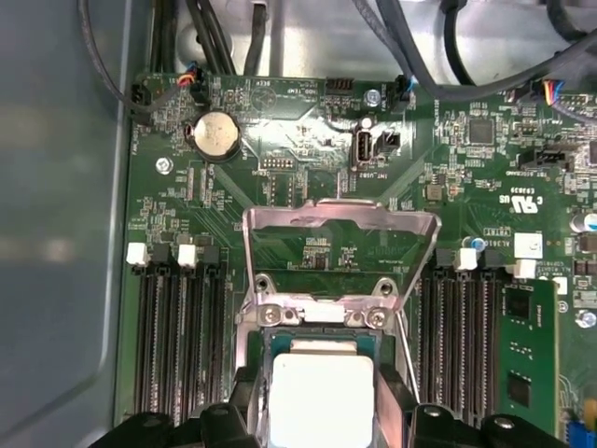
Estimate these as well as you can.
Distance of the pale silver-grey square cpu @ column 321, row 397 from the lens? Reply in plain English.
I'd estimate 5.8 inches.
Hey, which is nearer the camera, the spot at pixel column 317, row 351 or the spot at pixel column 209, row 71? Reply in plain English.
The spot at pixel column 317, row 351 is nearer the lens.
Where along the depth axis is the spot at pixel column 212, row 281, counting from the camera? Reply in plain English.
I'd estimate 6.4 inches.
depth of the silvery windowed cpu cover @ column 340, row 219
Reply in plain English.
It's about 6.6 inches away.
